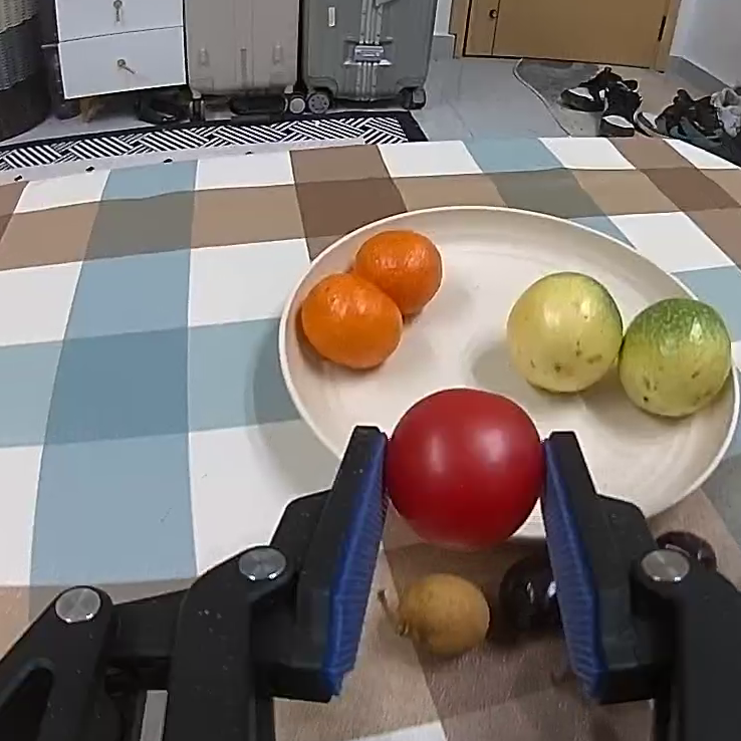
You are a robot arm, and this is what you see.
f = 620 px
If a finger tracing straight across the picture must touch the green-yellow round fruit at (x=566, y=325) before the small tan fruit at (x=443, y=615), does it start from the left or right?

Right.

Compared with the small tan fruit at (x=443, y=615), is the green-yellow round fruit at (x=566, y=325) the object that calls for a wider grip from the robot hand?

Yes.

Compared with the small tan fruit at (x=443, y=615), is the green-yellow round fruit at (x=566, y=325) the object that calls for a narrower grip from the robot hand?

No.

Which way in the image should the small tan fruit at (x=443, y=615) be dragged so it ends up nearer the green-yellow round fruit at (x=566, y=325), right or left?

Right.

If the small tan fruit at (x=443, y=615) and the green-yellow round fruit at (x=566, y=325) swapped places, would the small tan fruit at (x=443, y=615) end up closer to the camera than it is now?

No.

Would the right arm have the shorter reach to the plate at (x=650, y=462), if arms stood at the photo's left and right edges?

Yes.

